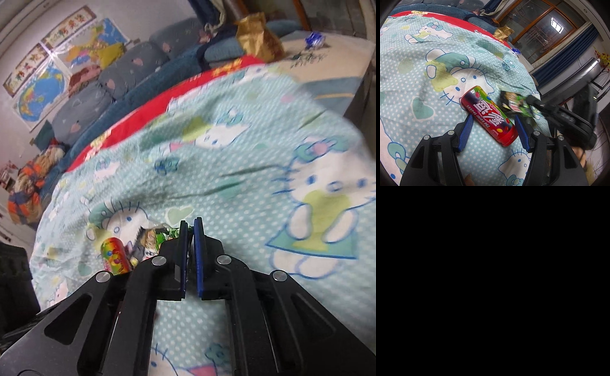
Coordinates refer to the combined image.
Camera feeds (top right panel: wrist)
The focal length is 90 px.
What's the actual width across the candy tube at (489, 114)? 3.2 cm
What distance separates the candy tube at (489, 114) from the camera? 10.6 cm
